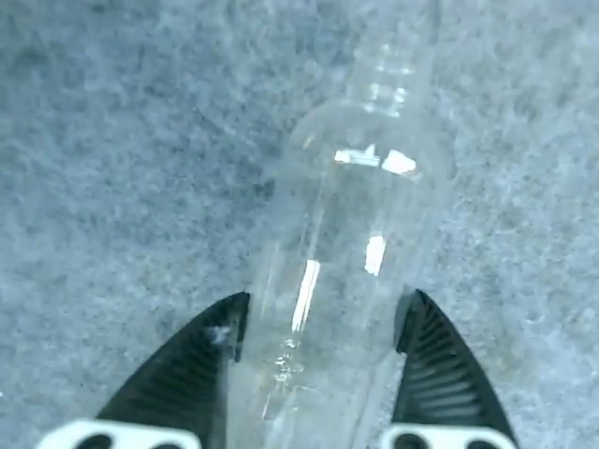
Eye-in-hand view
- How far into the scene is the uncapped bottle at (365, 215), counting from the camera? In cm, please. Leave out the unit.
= 12.5
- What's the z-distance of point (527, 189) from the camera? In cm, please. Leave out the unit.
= 13.7
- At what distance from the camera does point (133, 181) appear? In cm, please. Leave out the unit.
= 12.6
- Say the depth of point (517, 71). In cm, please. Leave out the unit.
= 12.8
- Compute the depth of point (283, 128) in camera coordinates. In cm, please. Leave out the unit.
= 12.5
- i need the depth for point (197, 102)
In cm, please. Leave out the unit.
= 12.2
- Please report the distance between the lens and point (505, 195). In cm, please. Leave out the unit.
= 13.6
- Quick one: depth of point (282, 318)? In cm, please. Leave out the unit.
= 13.4
